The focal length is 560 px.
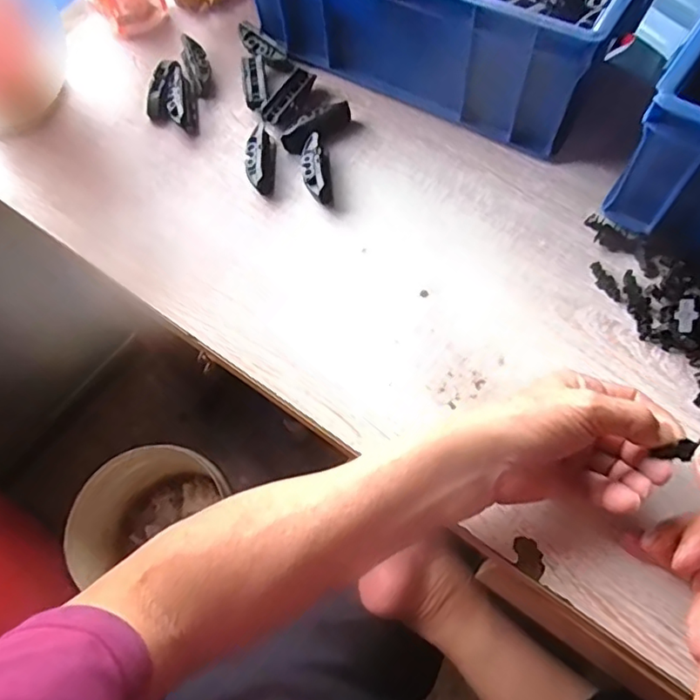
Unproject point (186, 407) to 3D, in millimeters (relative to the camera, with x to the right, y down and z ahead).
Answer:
(-352, 123, 1218)

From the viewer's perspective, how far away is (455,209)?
49.6 cm

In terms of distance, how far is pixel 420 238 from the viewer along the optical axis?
484mm

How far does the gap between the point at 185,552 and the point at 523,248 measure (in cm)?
34.7

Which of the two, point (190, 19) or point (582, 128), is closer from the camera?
point (582, 128)

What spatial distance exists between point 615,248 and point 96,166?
1.574ft

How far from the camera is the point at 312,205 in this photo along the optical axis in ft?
1.630

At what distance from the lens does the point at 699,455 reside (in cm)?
32.3

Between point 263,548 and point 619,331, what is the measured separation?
0.309 metres

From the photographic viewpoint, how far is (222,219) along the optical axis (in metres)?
0.500

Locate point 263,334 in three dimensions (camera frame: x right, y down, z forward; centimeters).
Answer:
(-7.0, -1.2, 45.3)

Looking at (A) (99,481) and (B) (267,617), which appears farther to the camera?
(A) (99,481)

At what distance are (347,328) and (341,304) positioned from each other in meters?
0.023

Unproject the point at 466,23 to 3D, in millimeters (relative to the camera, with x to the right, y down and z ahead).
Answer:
(89, -249, 431)

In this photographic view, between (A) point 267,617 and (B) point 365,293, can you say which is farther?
(B) point 365,293

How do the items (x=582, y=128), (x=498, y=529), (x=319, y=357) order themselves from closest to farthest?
(x=498, y=529) < (x=319, y=357) < (x=582, y=128)

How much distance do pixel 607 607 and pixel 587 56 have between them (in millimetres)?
376

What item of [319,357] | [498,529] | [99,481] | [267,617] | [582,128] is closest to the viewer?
[267,617]

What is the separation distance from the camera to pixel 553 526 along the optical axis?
37.4 centimetres

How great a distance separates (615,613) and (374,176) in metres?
0.388

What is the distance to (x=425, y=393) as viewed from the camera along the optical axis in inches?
16.72

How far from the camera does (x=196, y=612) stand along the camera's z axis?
1.061ft

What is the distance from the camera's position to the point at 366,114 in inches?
21.33
